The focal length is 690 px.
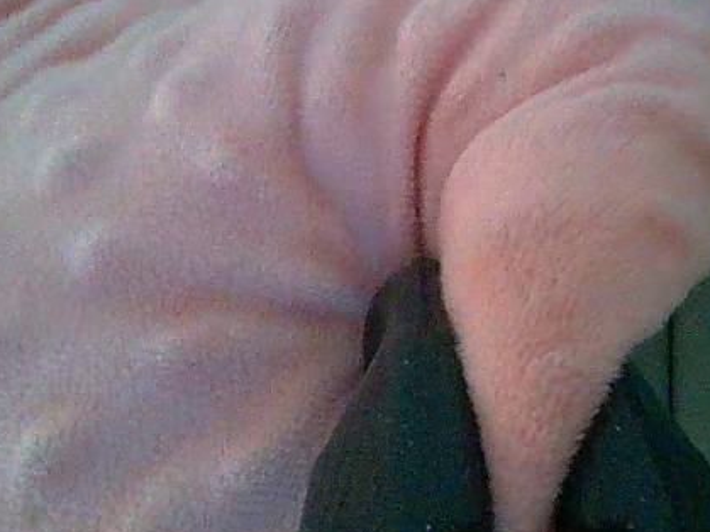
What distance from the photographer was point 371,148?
0.338 ft

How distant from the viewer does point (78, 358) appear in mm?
91

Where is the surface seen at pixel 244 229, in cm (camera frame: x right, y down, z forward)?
(-1.5, -0.5, 10.0)

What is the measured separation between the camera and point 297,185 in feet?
0.340

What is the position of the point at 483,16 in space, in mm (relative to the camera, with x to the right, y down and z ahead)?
(20, -38, 102)

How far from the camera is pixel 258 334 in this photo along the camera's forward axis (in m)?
0.095

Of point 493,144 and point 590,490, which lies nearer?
point 590,490

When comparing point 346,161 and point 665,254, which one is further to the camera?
point 346,161

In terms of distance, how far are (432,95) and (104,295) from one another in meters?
0.053

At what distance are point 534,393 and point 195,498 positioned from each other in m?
0.043

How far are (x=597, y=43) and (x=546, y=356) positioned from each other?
0.168 ft

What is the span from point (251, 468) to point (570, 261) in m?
0.046

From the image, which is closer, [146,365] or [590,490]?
[590,490]

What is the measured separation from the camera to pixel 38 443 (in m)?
0.086

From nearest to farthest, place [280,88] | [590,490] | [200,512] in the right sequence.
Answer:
[590,490] < [200,512] < [280,88]

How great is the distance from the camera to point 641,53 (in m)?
0.091

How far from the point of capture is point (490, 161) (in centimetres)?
8.1

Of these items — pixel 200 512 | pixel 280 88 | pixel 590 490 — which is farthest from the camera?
pixel 280 88

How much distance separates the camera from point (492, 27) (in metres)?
0.100

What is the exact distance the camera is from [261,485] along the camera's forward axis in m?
0.084

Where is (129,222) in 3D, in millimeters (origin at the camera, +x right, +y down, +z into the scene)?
(-31, -6, 99)

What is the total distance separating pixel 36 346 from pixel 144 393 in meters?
0.016
